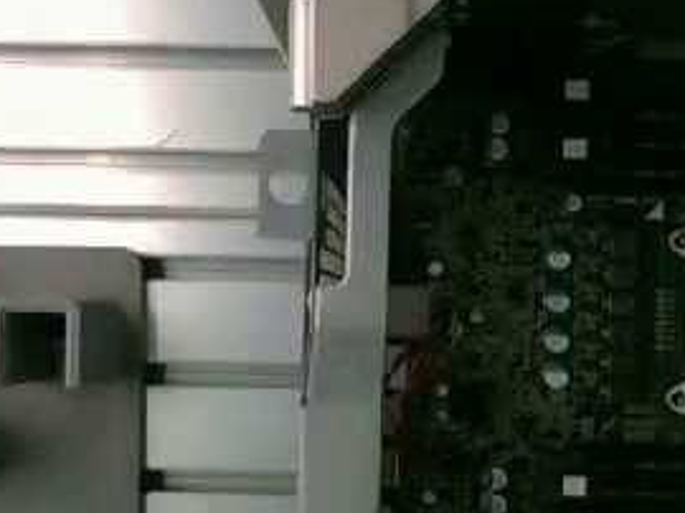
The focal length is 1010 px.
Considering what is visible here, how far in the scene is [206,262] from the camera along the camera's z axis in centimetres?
38.5

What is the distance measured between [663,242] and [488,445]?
0.095 meters

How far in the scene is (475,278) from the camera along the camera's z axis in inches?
13.96

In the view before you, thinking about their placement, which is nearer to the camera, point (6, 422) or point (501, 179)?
point (501, 179)

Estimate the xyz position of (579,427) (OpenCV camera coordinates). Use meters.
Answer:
(0.084, 0.061, 0.350)

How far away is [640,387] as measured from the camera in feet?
1.144

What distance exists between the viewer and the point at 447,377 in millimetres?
353

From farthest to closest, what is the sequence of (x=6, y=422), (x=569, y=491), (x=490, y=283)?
(x=6, y=422) → (x=490, y=283) → (x=569, y=491)

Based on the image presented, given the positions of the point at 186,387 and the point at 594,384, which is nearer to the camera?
the point at 594,384

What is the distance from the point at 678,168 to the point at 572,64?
5.3cm

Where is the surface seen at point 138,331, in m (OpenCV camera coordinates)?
(-0.075, 0.028, 0.380)

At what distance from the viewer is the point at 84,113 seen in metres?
0.390

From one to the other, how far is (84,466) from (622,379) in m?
0.198

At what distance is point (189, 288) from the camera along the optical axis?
1.259ft

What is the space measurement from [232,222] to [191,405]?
7.0 centimetres

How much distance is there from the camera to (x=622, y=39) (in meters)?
0.329

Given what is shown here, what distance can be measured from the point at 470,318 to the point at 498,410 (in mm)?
34

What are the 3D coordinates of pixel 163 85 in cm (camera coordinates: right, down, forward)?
(-6.7, -6.5, 38.8)

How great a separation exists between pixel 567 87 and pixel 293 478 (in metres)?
0.174

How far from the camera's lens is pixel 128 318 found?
14.92 inches

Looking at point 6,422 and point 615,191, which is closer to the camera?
point 615,191

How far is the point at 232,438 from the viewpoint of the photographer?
0.380 metres

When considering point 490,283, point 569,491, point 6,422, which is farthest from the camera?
point 6,422
